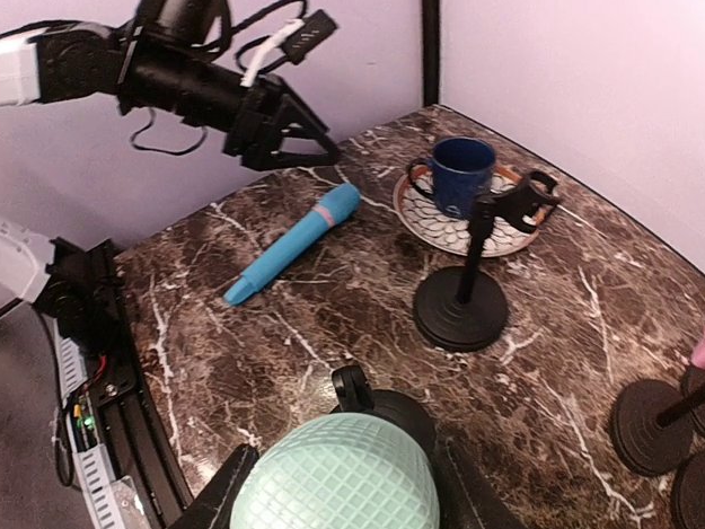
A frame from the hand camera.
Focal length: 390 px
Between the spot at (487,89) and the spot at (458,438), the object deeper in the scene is the spot at (487,89).
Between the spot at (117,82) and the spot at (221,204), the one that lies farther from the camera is the spot at (221,204).
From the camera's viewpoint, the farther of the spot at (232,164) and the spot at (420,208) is the spot at (232,164).
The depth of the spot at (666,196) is 458 mm.
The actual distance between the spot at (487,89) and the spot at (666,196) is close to 390 mm.
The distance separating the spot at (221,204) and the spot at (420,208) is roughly 318 mm.
